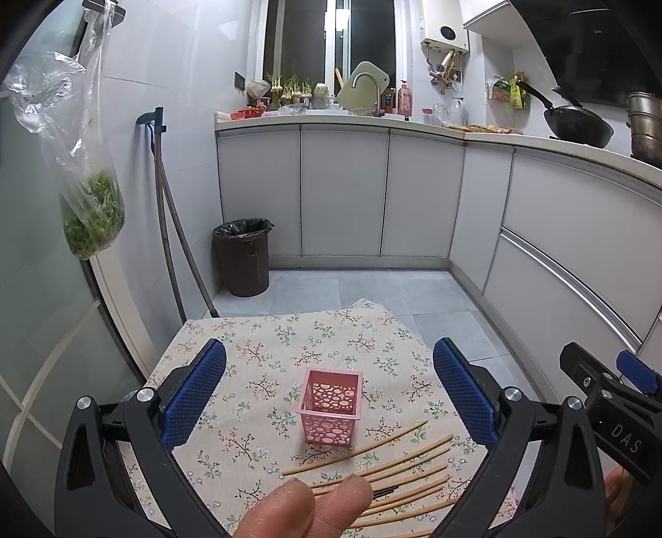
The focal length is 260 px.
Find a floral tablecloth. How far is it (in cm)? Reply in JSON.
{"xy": [265, 352], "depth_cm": 47.3}
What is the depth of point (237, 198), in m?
1.151
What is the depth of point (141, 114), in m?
0.455
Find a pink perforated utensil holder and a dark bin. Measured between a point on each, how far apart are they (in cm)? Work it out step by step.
Pink perforated utensil holder: pixel (331, 407), depth ~ 35.6 cm
Dark bin: pixel (244, 257), depth ~ 102.4 cm
Gap across the image ~ 45.0 cm
Depth gap = 102.4 - 35.6 = 66.8 cm
Distance = sqrt(gap across the image**2 + depth gap**2) = sqrt(45.0**2 + 66.8**2) = 80.5 cm
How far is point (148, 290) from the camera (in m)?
0.600
